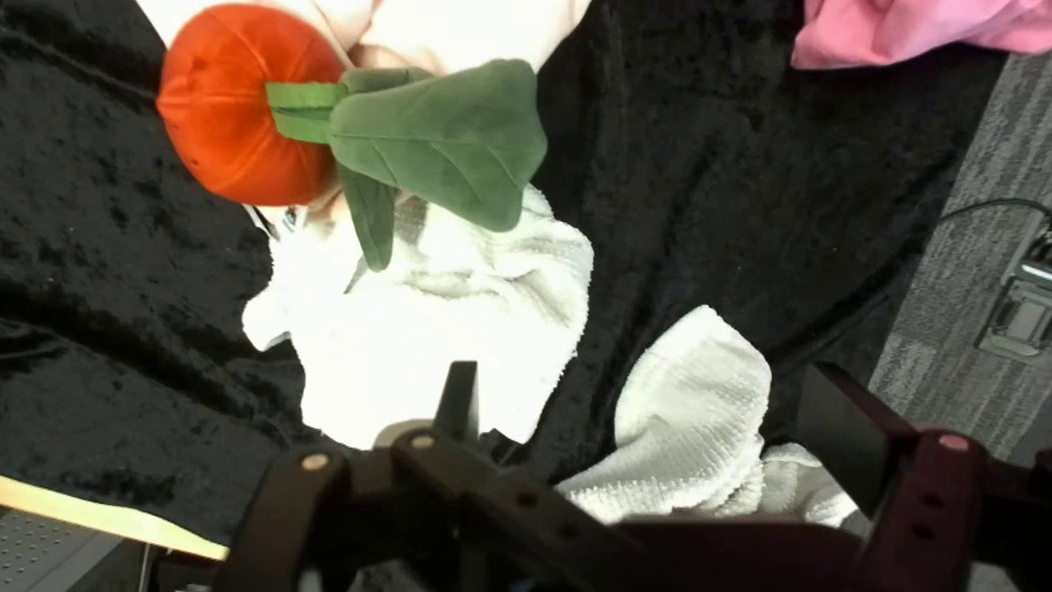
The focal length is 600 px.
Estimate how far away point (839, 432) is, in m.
0.14
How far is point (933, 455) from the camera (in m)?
0.11
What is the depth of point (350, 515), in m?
0.11
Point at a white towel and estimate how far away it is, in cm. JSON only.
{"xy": [688, 465], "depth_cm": 31.3}
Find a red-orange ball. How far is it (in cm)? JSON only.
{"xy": [246, 46], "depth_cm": 23.5}
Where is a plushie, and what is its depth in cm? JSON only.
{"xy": [286, 124], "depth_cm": 23.5}
